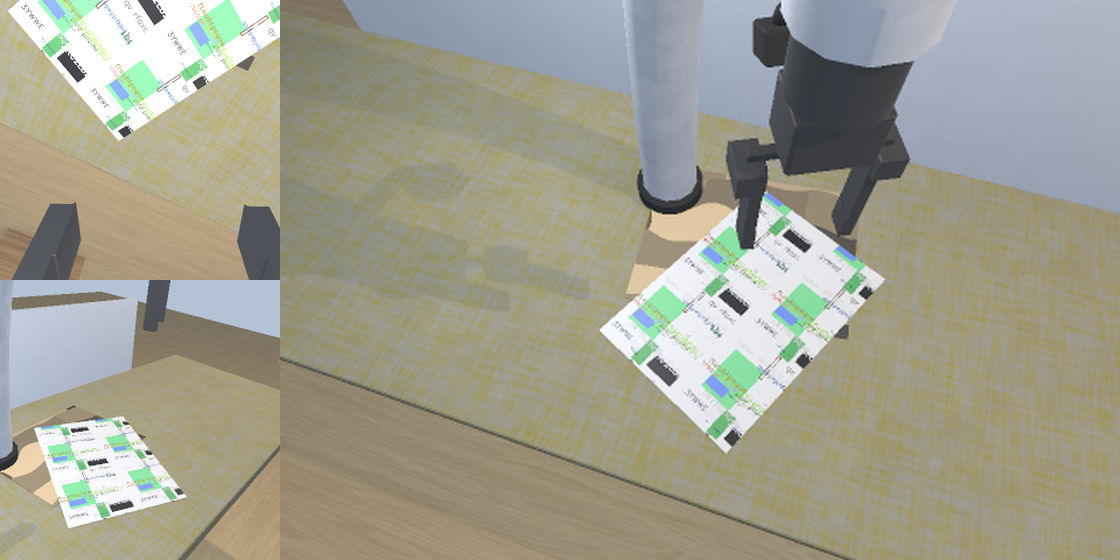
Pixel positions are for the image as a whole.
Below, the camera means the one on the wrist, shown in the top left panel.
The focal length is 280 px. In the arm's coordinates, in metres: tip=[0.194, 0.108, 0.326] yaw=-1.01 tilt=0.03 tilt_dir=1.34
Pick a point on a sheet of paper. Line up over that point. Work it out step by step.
Sheet of paper: at (160, 17)
Spot straight below the gripper: (163, 70)
Gap right in the image ≈ -0.006 m
Gap up in the image ≈ 0.063 m
Image right, in the arm's axes = (cos(yaw), sin(yaw)) = (cos(-1.01), sin(-1.01)) = (0.532, -0.847)
Image up, in the arm's axes = (-sin(yaw), cos(yaw)) = (0.847, 0.532)
Move = gap right * image right + gap up * image up = -0.006 * (0.532, -0.847) + 0.063 * (0.847, 0.532) = (0.050, 0.039) m
Target = tip + move = (0.194, 0.108) + (0.050, 0.039) = (0.244, 0.147) m
Distance to move = sqrt(0.050^2 + 0.039^2) = 0.063 m
Lined up before the move (within 0.02 m)? 0.063 >= 0.02, so no
